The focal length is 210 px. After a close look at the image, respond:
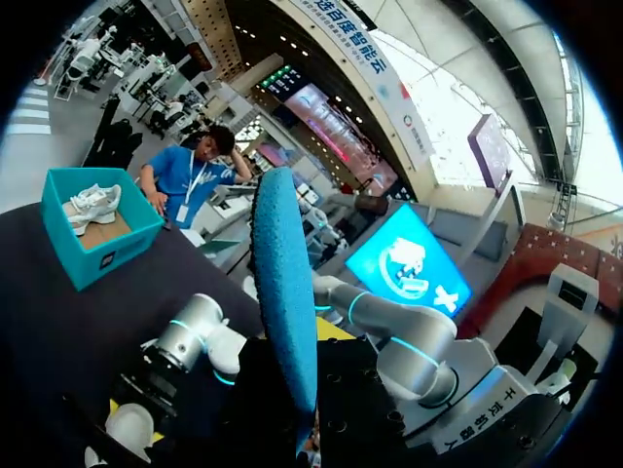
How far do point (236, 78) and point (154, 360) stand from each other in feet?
25.061

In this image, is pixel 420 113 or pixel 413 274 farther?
pixel 420 113

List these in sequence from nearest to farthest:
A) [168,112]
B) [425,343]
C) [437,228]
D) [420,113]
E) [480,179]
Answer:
[425,343] → [437,228] → [168,112] → [480,179] → [420,113]

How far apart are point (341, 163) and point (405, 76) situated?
338.9 cm

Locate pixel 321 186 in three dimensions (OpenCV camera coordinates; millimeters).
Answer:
(358, -1549, 6000)

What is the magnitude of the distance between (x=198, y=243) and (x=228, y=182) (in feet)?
1.606

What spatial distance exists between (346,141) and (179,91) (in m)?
5.296

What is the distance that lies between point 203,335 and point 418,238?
1474mm

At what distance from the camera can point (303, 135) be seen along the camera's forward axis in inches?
224.04

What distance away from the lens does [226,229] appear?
2.855 metres

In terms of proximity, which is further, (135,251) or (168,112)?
(168,112)

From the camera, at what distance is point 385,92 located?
4331 mm

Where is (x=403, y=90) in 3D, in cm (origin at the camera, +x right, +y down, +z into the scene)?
(263.5, -417.2, 423.0)

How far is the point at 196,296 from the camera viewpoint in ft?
1.403

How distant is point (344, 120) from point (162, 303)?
6413 millimetres

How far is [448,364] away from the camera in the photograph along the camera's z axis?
0.402 meters

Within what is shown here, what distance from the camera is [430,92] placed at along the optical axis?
3.617 meters

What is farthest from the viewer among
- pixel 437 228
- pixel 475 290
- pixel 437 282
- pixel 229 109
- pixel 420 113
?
pixel 229 109

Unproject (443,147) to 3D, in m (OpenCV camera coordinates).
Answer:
(3.856, -2.625, 4.605)

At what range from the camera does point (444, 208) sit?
323.4cm

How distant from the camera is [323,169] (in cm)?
586.5

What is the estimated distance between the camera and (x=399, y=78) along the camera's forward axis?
401.7 centimetres

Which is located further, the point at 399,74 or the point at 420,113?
the point at 420,113
